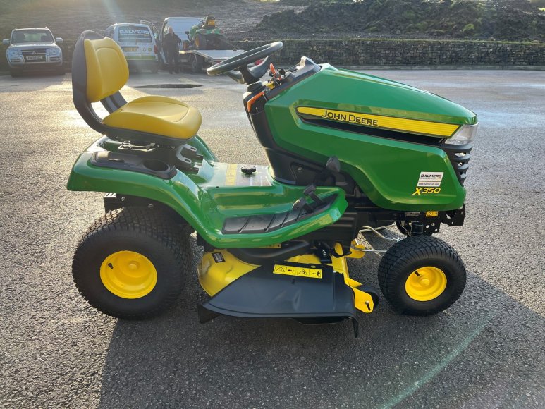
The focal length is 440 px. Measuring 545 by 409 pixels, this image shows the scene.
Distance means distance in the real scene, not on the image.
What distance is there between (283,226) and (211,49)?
13.5 m

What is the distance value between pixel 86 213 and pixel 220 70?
205cm

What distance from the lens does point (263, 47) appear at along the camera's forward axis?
2.51 meters

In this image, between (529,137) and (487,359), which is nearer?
(487,359)

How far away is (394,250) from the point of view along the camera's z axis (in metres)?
2.46

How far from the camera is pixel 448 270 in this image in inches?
95.0

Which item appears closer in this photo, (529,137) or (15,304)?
(15,304)

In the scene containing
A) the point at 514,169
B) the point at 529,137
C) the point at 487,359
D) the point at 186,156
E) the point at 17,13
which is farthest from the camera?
the point at 17,13

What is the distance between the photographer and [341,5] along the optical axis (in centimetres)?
2680

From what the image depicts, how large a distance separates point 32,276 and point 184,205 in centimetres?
129

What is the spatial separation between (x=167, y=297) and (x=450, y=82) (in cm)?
1194

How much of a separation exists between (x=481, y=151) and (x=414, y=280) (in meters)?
3.95

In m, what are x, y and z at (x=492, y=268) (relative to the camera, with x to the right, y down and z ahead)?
(1.52, 0.44, 3.03)

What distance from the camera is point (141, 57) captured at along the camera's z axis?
13.8 metres

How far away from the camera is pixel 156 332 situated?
7.77 ft

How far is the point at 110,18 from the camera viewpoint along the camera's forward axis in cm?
2744

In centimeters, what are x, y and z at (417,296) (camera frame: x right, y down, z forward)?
(83, 53, 251)

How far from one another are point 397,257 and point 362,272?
2.02ft

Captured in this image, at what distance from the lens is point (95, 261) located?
7.63 ft

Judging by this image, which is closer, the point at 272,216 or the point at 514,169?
the point at 272,216

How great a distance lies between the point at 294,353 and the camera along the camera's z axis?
7.30 feet

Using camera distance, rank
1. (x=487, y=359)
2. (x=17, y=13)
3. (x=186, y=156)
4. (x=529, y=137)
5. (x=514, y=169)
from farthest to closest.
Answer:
(x=17, y=13) > (x=529, y=137) > (x=514, y=169) > (x=186, y=156) > (x=487, y=359)

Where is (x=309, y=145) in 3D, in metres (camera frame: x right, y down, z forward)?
(0.21, -0.33, 2.41)
